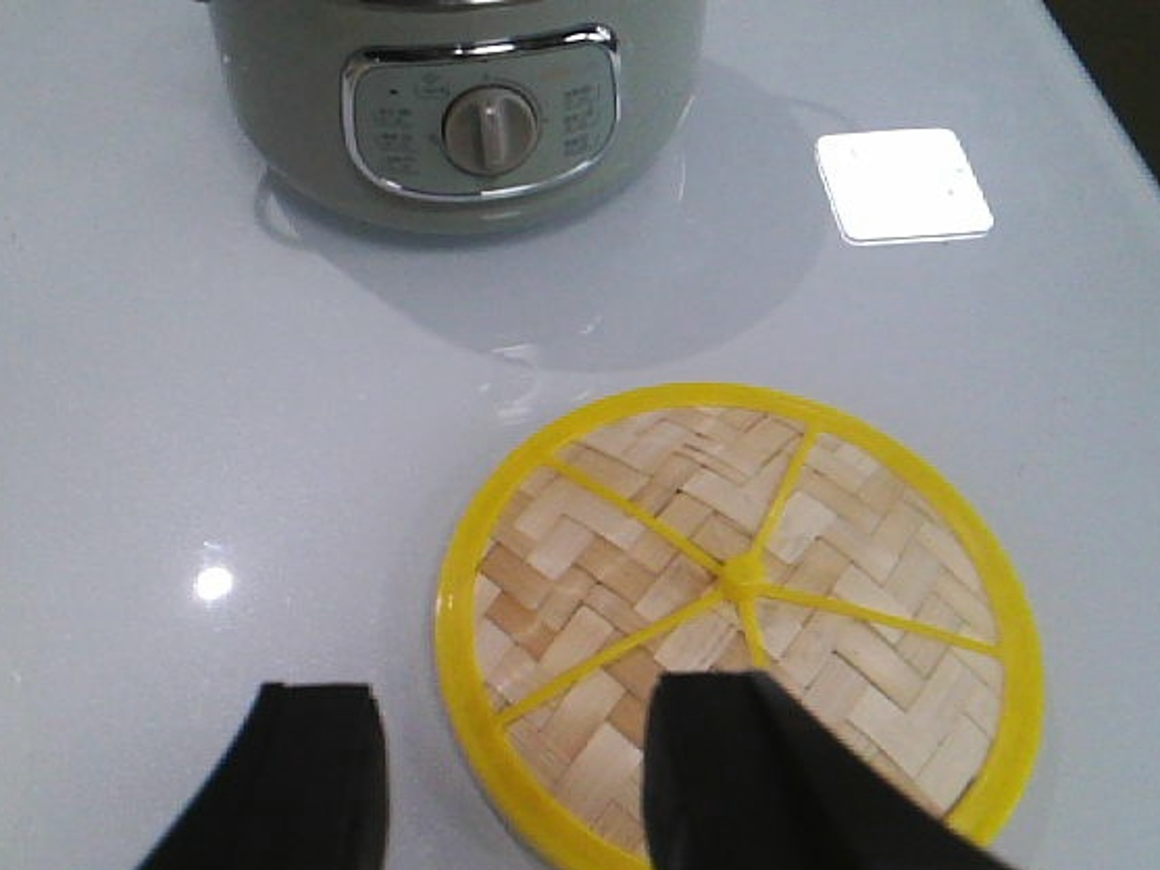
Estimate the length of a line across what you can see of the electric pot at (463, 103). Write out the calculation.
True size ≈ 21.5 cm
Edge pixels: (238, 116), (679, 116)
Apparent size = 679 − 238 = 441 px
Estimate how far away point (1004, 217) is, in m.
0.528
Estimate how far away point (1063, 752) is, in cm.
37.5
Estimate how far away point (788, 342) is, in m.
0.486
